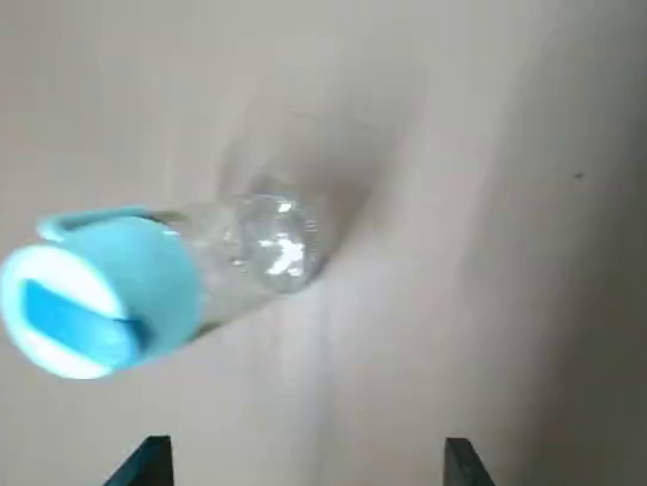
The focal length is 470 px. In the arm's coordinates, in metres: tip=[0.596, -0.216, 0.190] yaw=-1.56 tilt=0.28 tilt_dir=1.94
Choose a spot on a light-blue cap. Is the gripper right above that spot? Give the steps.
Light-blue cap: at (87, 294)
Going straight down, the gripper lands at: (398, 307)
Error right in the image ≈ -0.091 m
Error up in the image ≈ 0.046 m
Image right, in the arm's axes = (cos(yaw), sin(yaw)) = (cos(-1.56), sin(-1.56)) = (0.011, -1.000)
Image up, in the arm's axes = (-sin(yaw), cos(yaw)) = (1.000, 0.011)
Move = error right × image right + error up × image up = -0.091 × (0.011, -1.000) + 0.046 × (1.000, 0.011) = (0.045, 0.092) m
New position = tip + move = (0.596, -0.216) + (0.045, 0.092) = (0.641, -0.124) m
Length of the move = √(0.045² + 0.092²) = 0.102 m
Lined up (within 0.02 m)? 0.102 ≥ 0.02, so no
